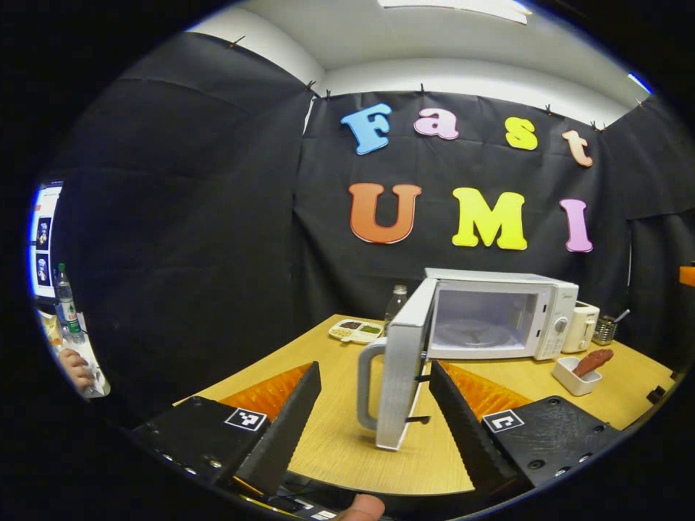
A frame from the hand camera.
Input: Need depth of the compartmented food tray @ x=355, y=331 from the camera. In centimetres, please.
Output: 69.6 cm
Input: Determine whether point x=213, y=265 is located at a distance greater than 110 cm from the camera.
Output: no
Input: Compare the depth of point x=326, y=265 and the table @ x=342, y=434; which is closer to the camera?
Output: the table @ x=342, y=434
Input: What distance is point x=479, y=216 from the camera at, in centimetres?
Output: 84.7 cm
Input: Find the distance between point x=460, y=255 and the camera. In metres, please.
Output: 0.867 m
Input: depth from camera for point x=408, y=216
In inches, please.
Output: 36.4 in
